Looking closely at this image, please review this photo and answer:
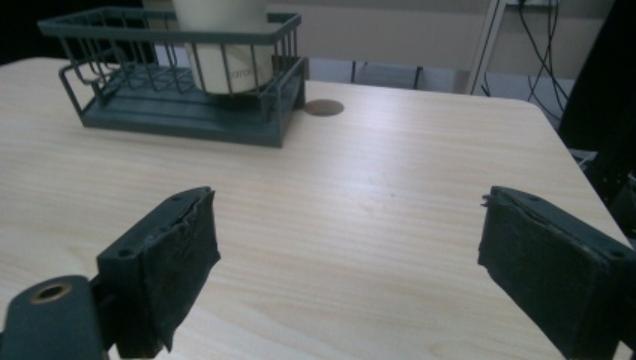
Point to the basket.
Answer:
[113, 71]

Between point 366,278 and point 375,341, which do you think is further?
point 366,278

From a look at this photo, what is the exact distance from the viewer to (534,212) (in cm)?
7.4

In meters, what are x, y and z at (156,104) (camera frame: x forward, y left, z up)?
(0.347, 0.171, 0.082)

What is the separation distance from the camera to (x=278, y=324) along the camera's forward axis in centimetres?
17.5

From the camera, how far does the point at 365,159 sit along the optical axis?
1.005ft

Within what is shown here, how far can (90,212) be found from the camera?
24.5cm

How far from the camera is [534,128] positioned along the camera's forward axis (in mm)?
362

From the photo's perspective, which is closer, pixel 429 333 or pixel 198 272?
pixel 198 272

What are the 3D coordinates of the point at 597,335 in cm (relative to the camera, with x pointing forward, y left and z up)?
(6.3, -5.4, -3.0)

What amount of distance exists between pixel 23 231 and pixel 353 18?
58.90 inches

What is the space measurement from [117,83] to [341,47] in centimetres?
135.0

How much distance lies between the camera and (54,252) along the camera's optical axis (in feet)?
0.70

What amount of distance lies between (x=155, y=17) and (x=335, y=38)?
129.7 centimetres

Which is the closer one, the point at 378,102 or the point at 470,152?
the point at 470,152

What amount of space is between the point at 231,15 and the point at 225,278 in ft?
0.67

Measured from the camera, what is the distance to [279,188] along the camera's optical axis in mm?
271

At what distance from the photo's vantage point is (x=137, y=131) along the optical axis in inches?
13.55
